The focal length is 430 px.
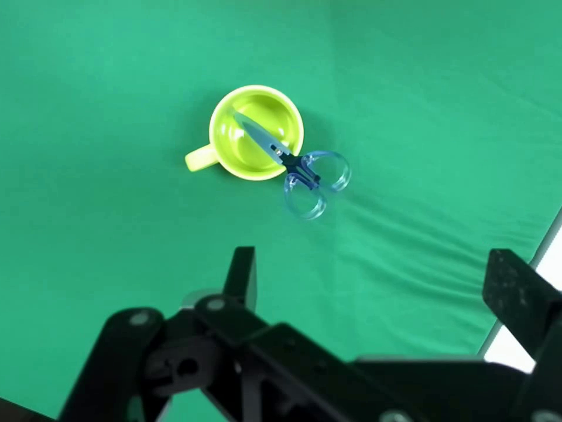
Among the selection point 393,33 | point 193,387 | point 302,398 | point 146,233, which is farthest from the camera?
point 146,233

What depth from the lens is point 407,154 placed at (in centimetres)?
49.2

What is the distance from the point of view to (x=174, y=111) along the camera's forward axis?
487mm

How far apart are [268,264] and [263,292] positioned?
1.40 inches

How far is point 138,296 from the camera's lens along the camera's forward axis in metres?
0.52

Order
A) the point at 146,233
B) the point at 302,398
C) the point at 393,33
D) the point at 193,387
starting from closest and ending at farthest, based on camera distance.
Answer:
the point at 302,398
the point at 193,387
the point at 393,33
the point at 146,233

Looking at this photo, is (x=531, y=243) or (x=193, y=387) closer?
(x=193, y=387)

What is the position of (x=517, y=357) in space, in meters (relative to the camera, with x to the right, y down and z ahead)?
(0.301, 0.187, 0.537)

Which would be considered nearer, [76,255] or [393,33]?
[393,33]

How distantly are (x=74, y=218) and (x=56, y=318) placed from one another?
0.13 meters

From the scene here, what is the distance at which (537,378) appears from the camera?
0.08 m

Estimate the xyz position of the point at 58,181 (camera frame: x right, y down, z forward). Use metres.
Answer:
(-0.255, -0.033, 0.501)

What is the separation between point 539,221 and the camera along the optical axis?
50.8 centimetres

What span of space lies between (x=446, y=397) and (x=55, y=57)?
1.725 feet

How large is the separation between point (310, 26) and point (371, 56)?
0.07 metres

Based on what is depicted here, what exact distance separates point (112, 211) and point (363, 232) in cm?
29.6

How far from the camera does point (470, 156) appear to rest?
49.4 cm

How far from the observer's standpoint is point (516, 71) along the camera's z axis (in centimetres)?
47.9

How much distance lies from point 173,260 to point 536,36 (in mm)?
486

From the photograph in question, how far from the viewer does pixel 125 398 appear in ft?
0.27

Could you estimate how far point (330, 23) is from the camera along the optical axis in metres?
0.47

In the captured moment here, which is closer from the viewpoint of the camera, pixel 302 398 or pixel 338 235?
pixel 302 398

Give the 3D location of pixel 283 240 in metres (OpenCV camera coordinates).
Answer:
(0.003, 0.035, 0.508)
